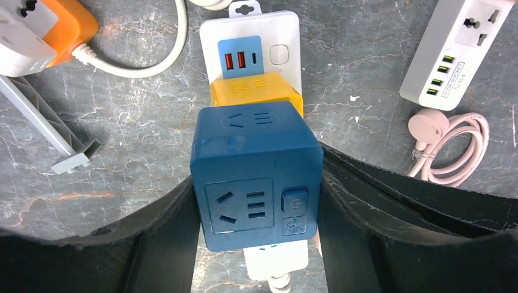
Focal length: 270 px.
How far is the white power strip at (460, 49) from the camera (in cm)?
24.9
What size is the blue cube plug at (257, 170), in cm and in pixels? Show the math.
Real span ≈ 7.6 cm
Opposite edges: (252, 104), (263, 245)
Span in the image = sqrt((263 - 252)^2 + (245 - 104)^2) = 141 px
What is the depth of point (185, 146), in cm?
27.1
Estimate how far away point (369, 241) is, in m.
0.075
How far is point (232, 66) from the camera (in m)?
0.211
